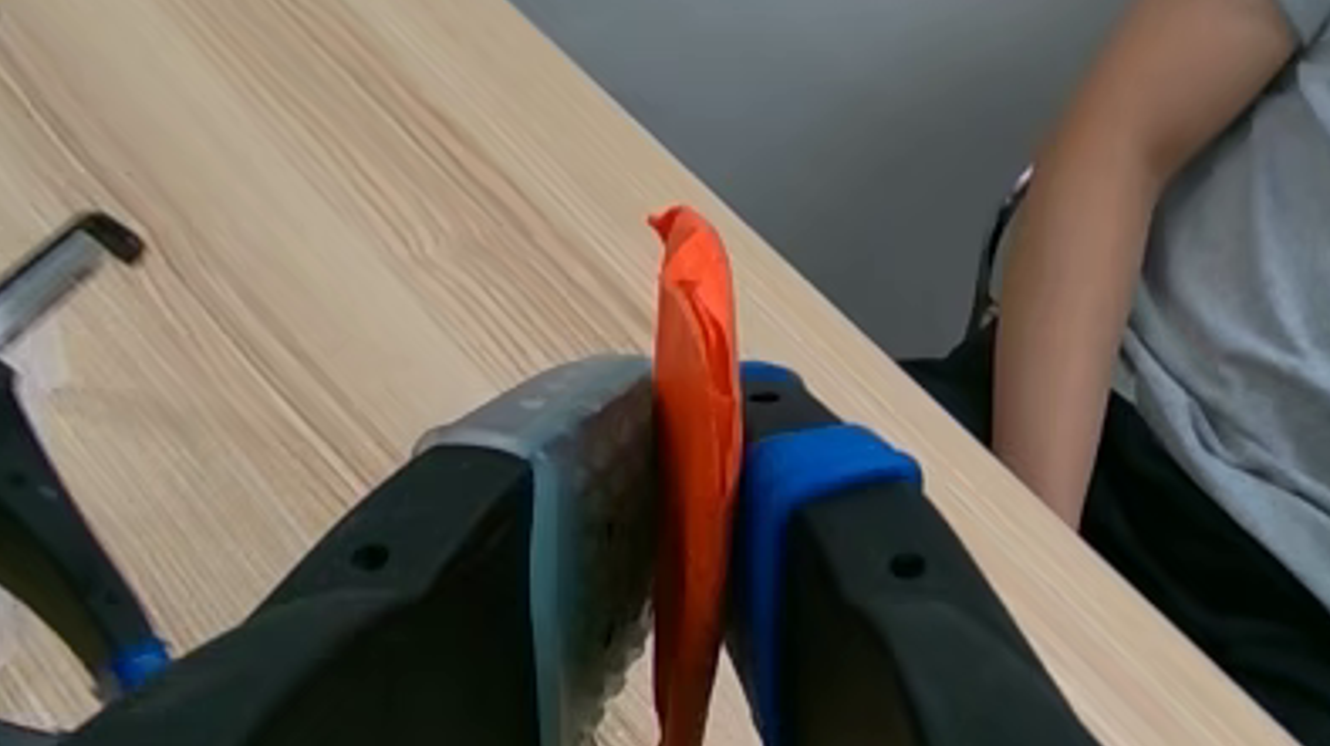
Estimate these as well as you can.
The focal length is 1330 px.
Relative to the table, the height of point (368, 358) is 0.000 m.
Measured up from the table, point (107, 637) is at 0.169 m.
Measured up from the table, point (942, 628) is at 0.352 m.
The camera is 0.420 m above the table.
